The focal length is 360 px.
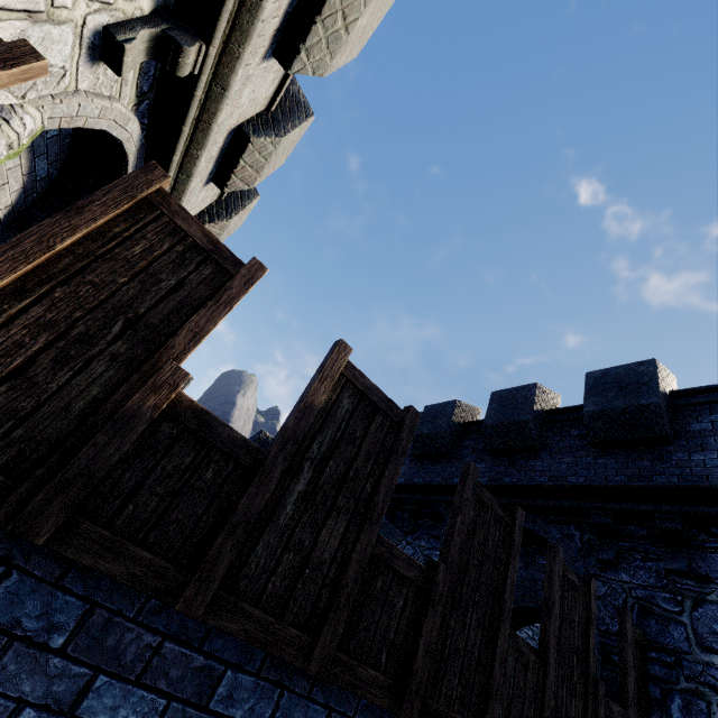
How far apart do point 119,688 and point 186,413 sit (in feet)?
5.04

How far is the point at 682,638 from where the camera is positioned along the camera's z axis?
17.3 feet

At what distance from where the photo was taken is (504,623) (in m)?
3.63

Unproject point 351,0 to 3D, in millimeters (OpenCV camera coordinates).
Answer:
(-84, -4111, 4117)

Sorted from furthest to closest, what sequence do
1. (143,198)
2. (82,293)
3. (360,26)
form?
1. (360,26)
2. (143,198)
3. (82,293)

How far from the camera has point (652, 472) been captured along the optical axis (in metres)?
6.56

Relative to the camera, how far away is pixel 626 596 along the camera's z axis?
604 cm

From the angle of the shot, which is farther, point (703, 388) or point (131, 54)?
point (703, 388)

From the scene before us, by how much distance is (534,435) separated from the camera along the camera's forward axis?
853 cm

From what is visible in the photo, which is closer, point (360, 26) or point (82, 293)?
point (82, 293)

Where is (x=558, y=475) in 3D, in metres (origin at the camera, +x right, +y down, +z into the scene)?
(4.33, 2.52, 7.80)

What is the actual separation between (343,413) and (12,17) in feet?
11.6

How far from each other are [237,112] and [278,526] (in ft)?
17.9

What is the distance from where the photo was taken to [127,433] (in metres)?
2.07

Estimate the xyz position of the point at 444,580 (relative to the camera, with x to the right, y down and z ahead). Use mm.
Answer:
(779, 2011, 3258)

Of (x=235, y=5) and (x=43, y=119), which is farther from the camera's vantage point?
(x=235, y=5)

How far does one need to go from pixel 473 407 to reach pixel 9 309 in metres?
11.4

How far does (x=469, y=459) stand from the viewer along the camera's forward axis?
9.91m

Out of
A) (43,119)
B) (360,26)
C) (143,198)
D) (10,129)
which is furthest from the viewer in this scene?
(360,26)

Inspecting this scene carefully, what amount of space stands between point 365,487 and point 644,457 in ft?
21.6

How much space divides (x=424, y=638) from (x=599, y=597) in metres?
5.30

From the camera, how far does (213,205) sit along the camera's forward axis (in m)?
7.68

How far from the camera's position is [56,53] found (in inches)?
110
